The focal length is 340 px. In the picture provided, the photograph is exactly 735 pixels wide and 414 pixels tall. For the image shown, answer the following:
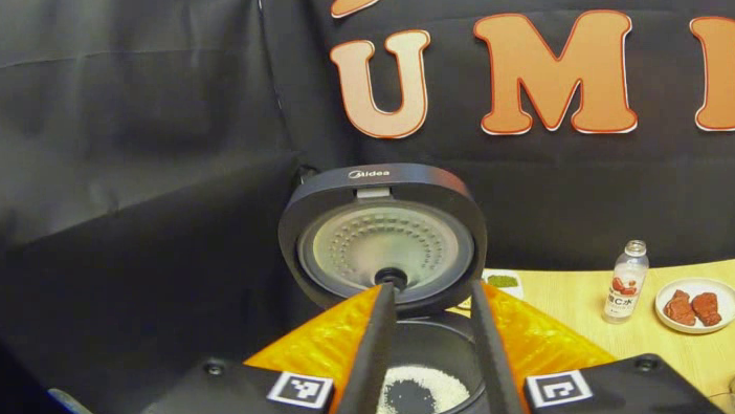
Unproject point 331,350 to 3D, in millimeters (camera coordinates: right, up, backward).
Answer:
(-14, -55, -103)

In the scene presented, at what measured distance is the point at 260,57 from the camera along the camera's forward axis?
972 millimetres

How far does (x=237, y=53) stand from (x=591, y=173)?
3.444 ft

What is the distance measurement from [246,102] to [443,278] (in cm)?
83.0

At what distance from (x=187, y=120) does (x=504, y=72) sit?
784 millimetres

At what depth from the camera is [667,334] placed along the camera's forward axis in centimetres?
37.4

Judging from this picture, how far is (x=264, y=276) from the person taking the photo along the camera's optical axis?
103.8cm

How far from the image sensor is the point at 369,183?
0.989ft

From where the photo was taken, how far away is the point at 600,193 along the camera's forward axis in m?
0.609

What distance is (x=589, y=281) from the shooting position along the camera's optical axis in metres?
0.612

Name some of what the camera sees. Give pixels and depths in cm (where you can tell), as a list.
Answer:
- rice cooker (425, 394): 38.9 cm
- bottle (626, 282): 42.5 cm
- table (697, 362)

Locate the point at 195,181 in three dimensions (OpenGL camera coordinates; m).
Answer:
(-0.439, 0.051, -0.771)

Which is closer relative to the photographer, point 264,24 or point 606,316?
point 606,316

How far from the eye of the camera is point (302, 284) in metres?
0.420

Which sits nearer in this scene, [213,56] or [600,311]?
[600,311]

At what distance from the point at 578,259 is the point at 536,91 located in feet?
1.549

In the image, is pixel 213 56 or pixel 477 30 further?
pixel 213 56

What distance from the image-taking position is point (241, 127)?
2.978ft
